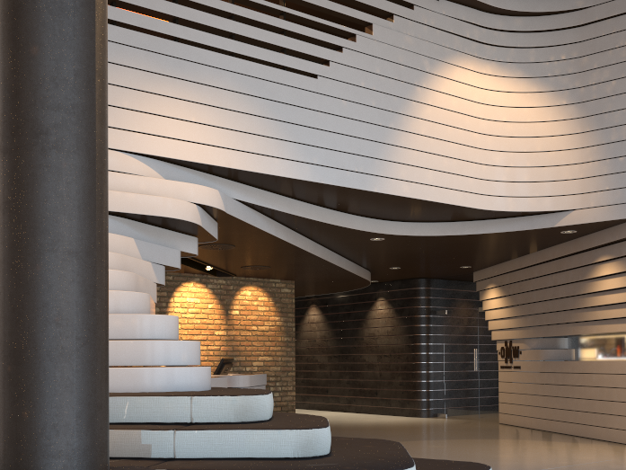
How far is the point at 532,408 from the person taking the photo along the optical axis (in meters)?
12.5

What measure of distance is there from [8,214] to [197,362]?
2955mm

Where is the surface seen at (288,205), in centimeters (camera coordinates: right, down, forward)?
(-27, -31, 868)

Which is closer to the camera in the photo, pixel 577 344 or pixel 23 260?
pixel 23 260

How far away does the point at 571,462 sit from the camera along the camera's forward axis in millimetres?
8363

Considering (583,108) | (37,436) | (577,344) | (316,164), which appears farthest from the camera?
(577,344)

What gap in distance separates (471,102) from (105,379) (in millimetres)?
7699

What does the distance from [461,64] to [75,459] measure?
26.2 feet

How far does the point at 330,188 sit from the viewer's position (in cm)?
834

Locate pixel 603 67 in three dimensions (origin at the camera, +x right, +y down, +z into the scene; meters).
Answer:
(3.36, -1.90, 9.71)

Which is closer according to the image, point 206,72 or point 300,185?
point 206,72

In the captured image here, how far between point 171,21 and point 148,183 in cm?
154

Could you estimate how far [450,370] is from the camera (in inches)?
592

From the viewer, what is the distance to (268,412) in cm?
481

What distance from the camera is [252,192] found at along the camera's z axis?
8.14 meters

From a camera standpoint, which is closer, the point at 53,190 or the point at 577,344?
the point at 53,190

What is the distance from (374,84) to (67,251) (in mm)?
6462

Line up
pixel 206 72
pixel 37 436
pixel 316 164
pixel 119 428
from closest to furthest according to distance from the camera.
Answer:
1. pixel 37 436
2. pixel 119 428
3. pixel 206 72
4. pixel 316 164

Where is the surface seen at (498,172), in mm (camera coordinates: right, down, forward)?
(2201, -728, 9759)

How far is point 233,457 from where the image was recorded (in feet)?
14.1

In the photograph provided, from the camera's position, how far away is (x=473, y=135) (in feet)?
31.6

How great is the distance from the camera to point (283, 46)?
7990mm

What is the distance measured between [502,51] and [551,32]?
2.06 feet
